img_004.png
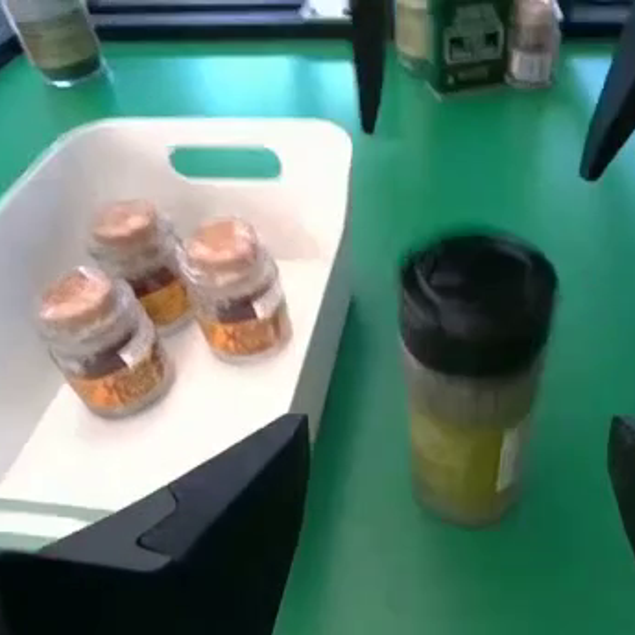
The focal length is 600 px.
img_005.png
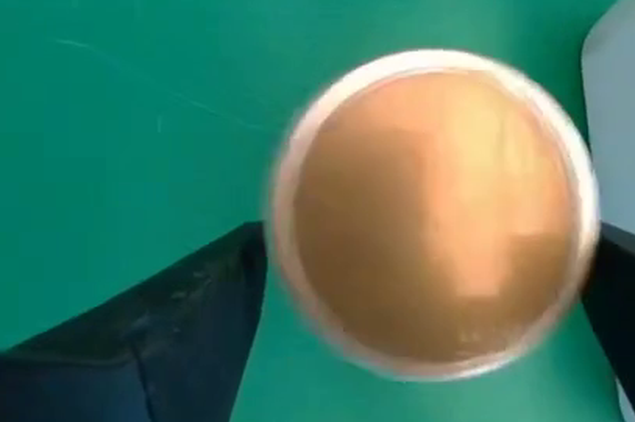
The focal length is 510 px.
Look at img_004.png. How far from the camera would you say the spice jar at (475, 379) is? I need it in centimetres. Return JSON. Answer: {"value_cm": 16.0}
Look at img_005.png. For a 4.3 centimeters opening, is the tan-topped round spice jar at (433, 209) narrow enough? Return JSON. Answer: {"value": false}
